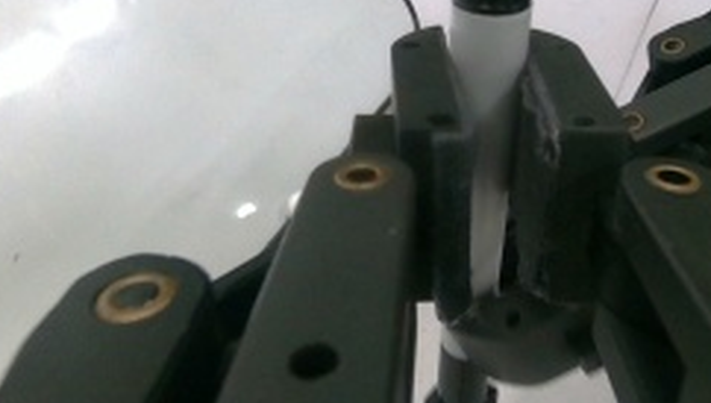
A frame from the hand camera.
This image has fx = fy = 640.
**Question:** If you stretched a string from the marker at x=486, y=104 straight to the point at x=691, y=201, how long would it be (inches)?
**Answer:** Just about 1.5 in.

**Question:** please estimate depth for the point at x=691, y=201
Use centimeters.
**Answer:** Roughly 6.9 cm from the viewpoint.

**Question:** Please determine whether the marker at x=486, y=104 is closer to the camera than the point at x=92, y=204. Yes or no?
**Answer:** yes

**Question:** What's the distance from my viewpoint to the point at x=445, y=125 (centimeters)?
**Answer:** It's 8.1 cm away.

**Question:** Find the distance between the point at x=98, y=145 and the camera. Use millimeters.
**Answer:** It's roughly 188 mm from the lens.

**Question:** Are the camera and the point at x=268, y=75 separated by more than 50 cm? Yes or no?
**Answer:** no

